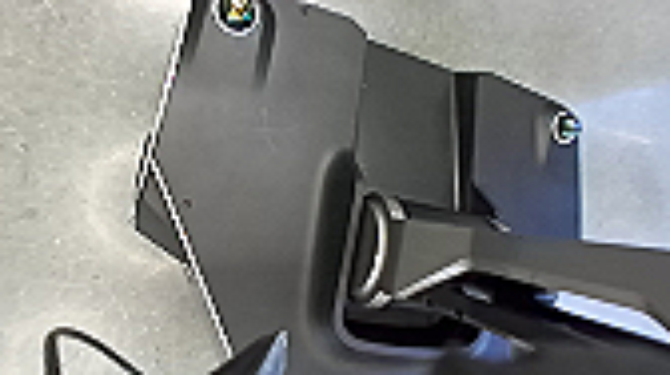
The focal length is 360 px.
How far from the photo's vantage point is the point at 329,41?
47.2 centimetres

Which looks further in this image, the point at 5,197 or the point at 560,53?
the point at 560,53

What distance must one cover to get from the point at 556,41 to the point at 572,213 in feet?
2.194

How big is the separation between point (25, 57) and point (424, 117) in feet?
2.257

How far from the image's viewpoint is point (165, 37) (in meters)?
0.690

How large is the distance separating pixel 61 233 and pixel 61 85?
0.257 meters

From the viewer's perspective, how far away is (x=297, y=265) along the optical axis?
404 mm

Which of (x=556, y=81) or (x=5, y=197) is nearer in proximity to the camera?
(x=5, y=197)

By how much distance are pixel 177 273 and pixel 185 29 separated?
45.6cm

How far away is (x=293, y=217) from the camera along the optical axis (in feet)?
1.358

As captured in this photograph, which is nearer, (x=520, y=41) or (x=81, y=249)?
(x=81, y=249)

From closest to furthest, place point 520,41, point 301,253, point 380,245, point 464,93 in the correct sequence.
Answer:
1. point 380,245
2. point 301,253
3. point 464,93
4. point 520,41

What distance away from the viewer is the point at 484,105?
56.3cm

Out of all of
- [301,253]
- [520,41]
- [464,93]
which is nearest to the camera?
[301,253]

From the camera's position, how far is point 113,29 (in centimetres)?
66.5

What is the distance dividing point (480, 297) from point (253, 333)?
0.229m

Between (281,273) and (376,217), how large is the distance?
12.3 centimetres

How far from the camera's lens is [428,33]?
881 mm

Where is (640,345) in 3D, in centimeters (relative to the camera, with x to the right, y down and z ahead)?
(17.4, 9.0, 20.6)

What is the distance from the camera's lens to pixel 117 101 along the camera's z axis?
25.79 inches

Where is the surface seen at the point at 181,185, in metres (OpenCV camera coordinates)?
(-0.163, -0.002, 0.385)

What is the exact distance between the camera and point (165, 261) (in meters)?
0.681

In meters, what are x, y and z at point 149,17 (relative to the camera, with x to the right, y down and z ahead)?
(-0.349, -0.320, 0.680)
